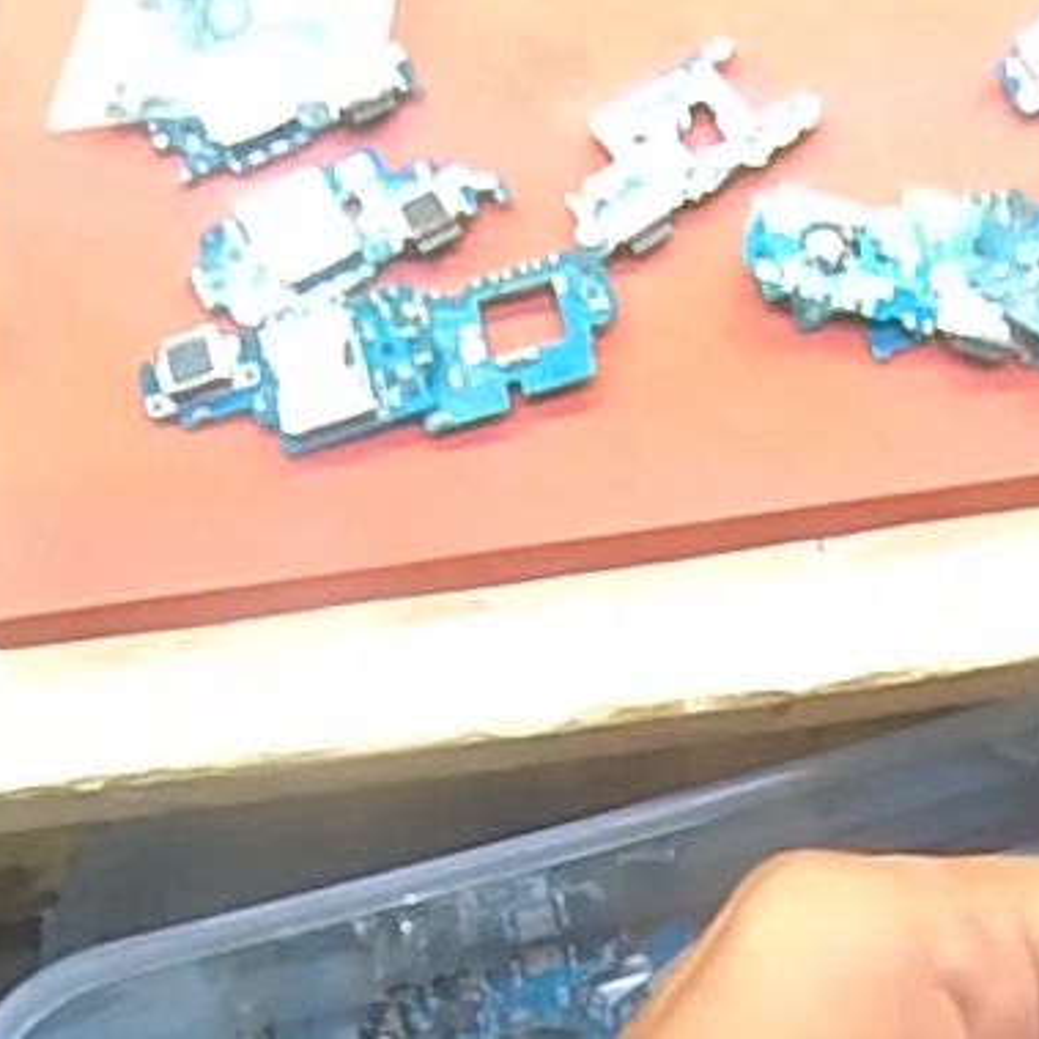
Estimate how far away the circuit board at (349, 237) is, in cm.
21.4
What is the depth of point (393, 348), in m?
0.203
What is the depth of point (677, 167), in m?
0.216
